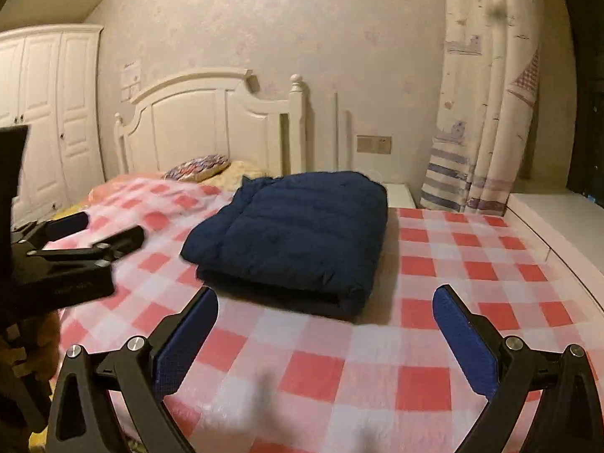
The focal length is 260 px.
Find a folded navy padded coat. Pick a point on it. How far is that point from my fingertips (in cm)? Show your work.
Where the fingertips would meet: at (327, 286), depth ≈ 12.9 cm
Folded navy padded coat: at (295, 233), depth ≈ 28.3 cm
Ahead = object depth - fingertip depth = 28.3 - 12.9 = 15.4 cm
Right of the fingertips ≈ -3.4 cm
Down from the fingertips ≈ -1.6 cm
Distance = √(ahead² + right² + down²) = √(15.4² + (-3.4)² + (-1.6)²) = 15.9 cm
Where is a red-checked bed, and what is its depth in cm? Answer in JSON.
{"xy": [428, 359], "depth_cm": 21.9}
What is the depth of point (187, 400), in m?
0.165
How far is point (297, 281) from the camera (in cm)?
25.0
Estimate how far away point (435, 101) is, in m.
1.100
